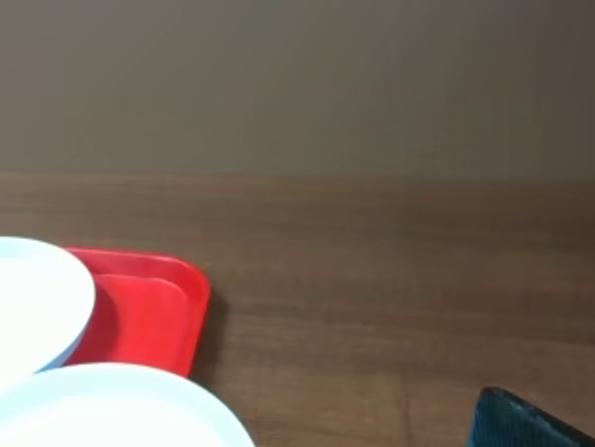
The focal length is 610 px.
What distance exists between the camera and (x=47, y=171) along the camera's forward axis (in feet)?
2.036

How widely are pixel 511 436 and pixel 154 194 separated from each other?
525mm

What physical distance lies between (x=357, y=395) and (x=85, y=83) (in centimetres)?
39.9

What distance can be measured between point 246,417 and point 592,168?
45.7cm

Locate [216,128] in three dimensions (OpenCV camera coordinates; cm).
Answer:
(-8.2, -9.5, 60.8)

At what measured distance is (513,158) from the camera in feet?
2.085

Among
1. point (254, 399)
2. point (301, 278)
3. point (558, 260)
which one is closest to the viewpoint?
point (254, 399)

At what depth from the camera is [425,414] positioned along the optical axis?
361 millimetres

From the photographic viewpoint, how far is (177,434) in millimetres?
304

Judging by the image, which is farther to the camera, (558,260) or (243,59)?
(243,59)

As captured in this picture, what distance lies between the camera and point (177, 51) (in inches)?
22.35

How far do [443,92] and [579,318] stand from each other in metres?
0.243

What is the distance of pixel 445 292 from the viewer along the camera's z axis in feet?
1.534

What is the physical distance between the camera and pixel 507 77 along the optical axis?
23.53 inches

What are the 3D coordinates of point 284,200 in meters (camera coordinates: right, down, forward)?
(-0.015, -0.023, 0.590)

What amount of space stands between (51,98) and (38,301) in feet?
0.853

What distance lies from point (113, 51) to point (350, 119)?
24.0 centimetres

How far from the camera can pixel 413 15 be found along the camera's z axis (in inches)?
22.30

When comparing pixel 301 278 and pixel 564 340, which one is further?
pixel 301 278

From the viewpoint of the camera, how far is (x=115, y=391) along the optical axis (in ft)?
1.046

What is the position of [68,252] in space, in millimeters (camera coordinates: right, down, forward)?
(-173, 23, 441)

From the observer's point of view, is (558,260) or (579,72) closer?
(558,260)

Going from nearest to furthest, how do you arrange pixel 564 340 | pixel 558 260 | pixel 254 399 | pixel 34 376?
pixel 34 376
pixel 254 399
pixel 564 340
pixel 558 260
